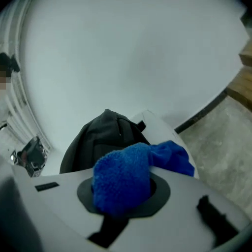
Prompt: Find the distance between the spot at pixel (105,100) and the spot at pixel (181,120). Answer in mm. Just the number.
Response: 728

Prompt: Find the distance between the spot at pixel (184,127) and the spot at pixel (112,72). Answer in mm. Just the number.
Response: 845

Prompt: Find the distance between the spot at pixel (111,67) and the spot at pixel (129,79). Answer in mm. Just the number.
Response: 154

Prompt: Pick the farther one: the spot at pixel (111,67) or the spot at pixel (181,120).
Response: spot at pixel (181,120)

Prompt: does the spot at pixel (128,95) exceed 900 mm in distance from the camera
Response: nope

